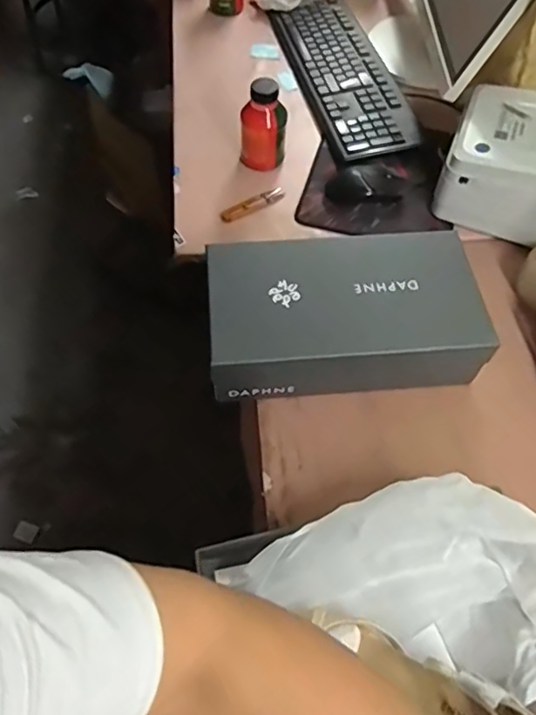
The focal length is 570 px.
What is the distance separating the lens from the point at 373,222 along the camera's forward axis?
80.6 centimetres

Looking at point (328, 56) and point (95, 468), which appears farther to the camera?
point (95, 468)

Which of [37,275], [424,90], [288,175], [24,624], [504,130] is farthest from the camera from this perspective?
[37,275]

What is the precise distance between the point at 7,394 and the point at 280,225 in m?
0.975

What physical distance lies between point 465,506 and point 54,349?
130.5 cm

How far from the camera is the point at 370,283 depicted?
63.5cm

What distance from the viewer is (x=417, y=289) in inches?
24.92

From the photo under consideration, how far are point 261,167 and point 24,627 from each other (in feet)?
2.317

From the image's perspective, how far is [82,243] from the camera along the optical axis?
1.684m

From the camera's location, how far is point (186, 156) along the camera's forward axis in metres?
0.853

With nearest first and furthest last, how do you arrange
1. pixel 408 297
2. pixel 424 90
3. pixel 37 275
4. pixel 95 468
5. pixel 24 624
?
pixel 24 624 < pixel 408 297 < pixel 424 90 < pixel 95 468 < pixel 37 275

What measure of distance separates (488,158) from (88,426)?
1121 millimetres

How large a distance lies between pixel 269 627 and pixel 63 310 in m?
1.434

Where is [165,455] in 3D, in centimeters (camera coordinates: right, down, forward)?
(-25.3, 23.3, 143.6)

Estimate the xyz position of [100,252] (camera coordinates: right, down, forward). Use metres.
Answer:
(-0.505, -0.323, 1.692)

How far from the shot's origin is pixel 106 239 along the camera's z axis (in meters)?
1.697

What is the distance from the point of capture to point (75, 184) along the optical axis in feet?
5.545

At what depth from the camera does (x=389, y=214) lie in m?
0.809

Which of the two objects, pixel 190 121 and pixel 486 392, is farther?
pixel 190 121

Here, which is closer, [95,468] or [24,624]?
[24,624]

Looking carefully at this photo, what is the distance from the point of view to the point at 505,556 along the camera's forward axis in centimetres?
51.9

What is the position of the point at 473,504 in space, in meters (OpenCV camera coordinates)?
(0.174, 0.121, 0.511)

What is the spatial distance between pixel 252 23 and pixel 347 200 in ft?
1.655
